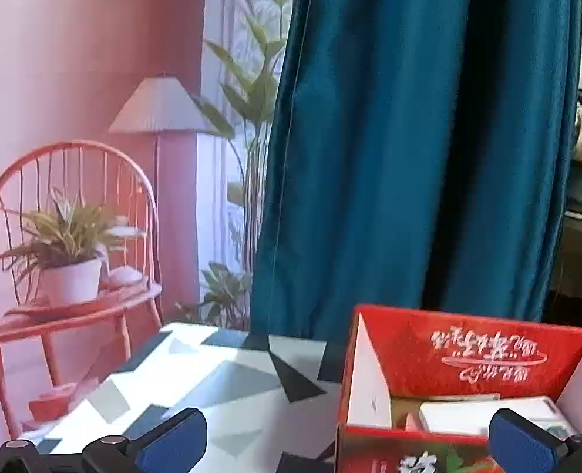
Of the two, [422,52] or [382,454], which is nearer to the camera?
[382,454]

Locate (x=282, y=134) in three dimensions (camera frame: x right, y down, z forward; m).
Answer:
(-0.013, -0.131, 0.553)

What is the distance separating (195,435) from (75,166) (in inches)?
32.47

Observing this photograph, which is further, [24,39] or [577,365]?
[24,39]

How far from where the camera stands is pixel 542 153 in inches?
22.07

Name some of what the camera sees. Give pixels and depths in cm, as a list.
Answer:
- teal curtain (425,118): 52.2 cm
- potted plant (66,264): 82.7 cm
- patterned table (236,428): 46.2 cm

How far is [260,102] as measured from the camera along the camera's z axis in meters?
1.10

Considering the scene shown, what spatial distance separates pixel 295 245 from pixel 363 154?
16.1 cm

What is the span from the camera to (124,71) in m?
0.83

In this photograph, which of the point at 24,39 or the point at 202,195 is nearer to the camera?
the point at 24,39

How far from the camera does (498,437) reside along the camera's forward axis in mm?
113

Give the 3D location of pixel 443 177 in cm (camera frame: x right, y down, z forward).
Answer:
(19.9, -8.3, 56.0)

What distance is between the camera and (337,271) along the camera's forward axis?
0.63 metres

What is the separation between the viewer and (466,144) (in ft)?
1.85

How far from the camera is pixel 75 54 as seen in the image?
0.75m

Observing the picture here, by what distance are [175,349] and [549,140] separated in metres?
0.64

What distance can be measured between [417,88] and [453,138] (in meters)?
0.10

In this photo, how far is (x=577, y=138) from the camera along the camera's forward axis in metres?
0.62
